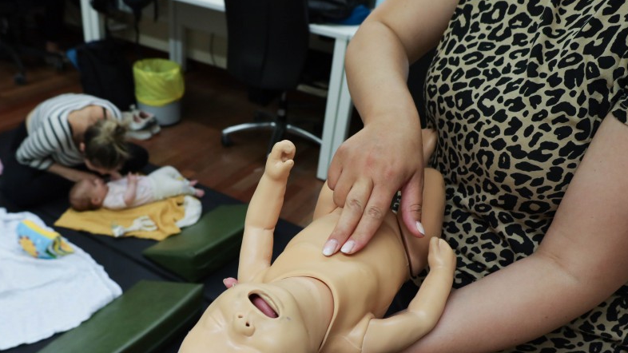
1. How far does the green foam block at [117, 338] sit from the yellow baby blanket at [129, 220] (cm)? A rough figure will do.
Best guess: 71 centimeters.
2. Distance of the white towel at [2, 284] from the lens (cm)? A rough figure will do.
The white towel at [2, 284] sits about 209 centimeters away.
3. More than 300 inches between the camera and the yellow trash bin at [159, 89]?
no
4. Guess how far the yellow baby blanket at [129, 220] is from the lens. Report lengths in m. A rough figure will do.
Estimated at 2.42 meters.
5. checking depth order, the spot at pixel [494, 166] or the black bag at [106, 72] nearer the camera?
The spot at pixel [494, 166], it seems.
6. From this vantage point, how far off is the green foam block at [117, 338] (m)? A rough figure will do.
Looks like 1.82 meters.
